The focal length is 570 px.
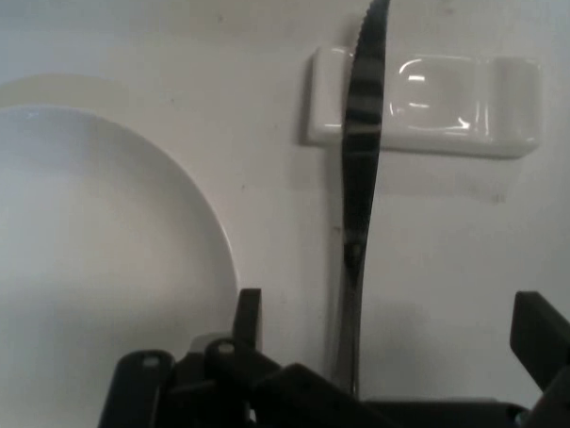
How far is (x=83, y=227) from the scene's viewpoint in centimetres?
27.7

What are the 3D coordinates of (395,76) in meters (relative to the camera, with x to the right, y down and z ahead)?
(0.051, -0.063, 0.263)

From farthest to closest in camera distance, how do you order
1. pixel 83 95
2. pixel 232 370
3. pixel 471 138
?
pixel 83 95 → pixel 471 138 → pixel 232 370

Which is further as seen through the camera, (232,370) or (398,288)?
(398,288)

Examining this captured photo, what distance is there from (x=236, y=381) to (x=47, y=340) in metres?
0.191

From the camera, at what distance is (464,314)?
27.4 cm

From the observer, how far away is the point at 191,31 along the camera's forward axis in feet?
0.928

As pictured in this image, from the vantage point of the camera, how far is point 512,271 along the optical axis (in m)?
0.274

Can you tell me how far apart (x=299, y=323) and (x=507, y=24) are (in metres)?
0.176

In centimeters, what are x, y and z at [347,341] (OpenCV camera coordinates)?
(2.9, 6.0, 26.7)

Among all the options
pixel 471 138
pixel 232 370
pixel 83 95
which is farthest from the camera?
pixel 83 95

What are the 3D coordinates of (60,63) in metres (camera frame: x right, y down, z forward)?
(-0.111, -0.075, 0.285)

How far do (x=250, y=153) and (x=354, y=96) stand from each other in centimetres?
5.8

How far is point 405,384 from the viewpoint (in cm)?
27.4

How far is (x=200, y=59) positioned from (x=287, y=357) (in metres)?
0.152

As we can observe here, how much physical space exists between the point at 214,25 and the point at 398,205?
12.6cm

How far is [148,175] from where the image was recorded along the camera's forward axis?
26.8 centimetres

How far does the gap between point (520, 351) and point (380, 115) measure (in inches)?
5.01

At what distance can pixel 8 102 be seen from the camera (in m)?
0.285

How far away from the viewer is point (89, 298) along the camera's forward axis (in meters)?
0.276

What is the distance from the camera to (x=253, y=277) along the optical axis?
0.912ft

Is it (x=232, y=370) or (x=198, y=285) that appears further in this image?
(x=198, y=285)
